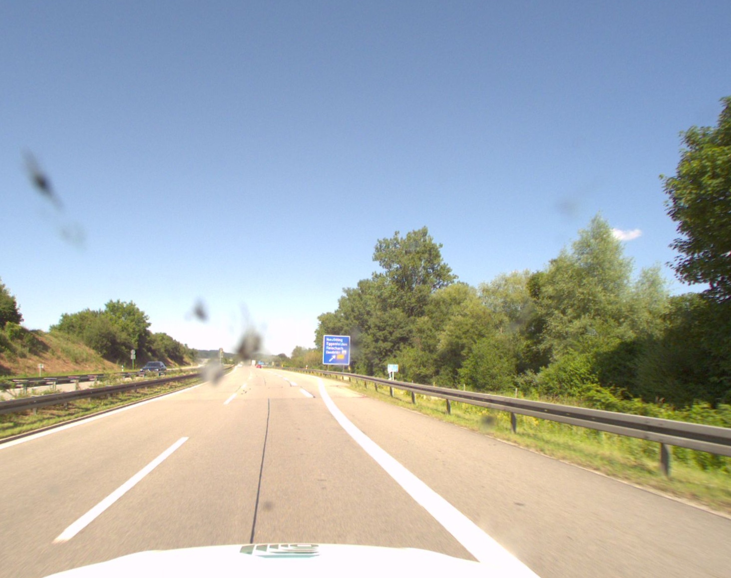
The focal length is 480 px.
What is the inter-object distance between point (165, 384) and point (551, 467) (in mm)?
26740

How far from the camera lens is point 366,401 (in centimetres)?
1850

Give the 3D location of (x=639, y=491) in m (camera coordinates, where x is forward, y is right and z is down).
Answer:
(5.91, 3.03, 2.29)

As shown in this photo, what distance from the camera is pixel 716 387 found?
23.4 metres

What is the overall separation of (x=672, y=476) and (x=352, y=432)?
5.46m

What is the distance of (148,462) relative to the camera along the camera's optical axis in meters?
6.88

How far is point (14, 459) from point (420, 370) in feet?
199

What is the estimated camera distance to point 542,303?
38659 millimetres

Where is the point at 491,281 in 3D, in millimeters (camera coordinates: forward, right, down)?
(62534, 14269, -488)

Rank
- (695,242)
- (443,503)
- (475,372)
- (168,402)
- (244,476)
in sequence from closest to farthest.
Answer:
(443,503) < (244,476) < (168,402) < (695,242) < (475,372)

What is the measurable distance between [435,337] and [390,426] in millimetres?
57751

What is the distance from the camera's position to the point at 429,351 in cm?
6985

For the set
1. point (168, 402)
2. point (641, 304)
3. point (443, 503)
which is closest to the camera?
point (443, 503)

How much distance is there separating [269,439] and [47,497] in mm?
4738

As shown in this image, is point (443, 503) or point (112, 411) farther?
point (112, 411)

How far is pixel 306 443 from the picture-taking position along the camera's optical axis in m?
8.92

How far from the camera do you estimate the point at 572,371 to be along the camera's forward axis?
32.5 m

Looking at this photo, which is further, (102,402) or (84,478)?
(102,402)

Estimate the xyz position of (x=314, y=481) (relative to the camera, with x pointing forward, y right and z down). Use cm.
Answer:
(589, -66, 241)

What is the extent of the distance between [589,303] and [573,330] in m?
2.01

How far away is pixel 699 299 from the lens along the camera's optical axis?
23.1m

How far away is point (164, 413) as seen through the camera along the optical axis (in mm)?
14460

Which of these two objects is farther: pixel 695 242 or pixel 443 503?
pixel 695 242
